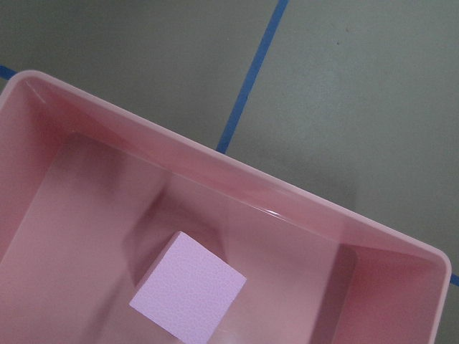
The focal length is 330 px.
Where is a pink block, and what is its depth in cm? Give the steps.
Location: (188, 288)
Endpoints: (162, 327), (213, 254)
Size in the image = sqrt((213 - 162)^2 + (327 - 254)^2) = 89 px
Physical size: about 6.0 cm
Depth = focal length * physical size / size in the image = 330 * 6.0 / 89 = 22.2 cm
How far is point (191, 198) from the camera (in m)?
0.309
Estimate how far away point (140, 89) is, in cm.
31.5
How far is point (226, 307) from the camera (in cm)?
24.1
